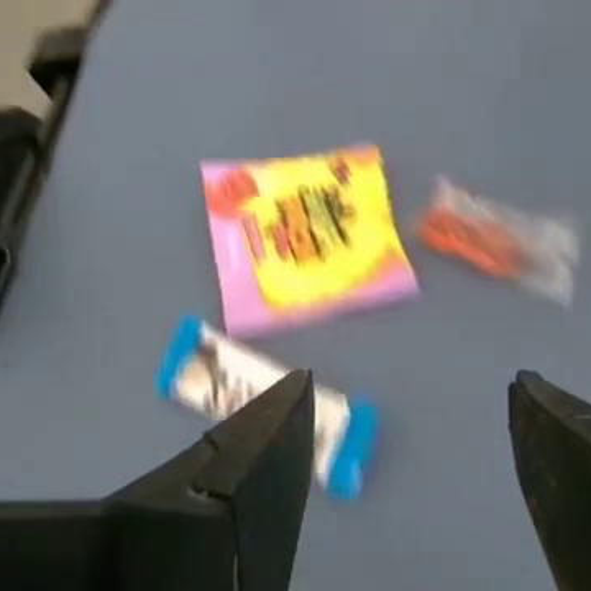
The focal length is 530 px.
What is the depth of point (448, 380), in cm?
20.7
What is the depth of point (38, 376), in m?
0.218
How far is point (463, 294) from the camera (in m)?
0.222
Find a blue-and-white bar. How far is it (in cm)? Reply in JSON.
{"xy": [225, 375], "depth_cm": 20.0}
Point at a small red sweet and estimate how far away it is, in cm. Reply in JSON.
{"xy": [498, 242], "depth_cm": 23.0}
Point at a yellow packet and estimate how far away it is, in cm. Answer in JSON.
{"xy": [309, 233], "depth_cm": 22.7}
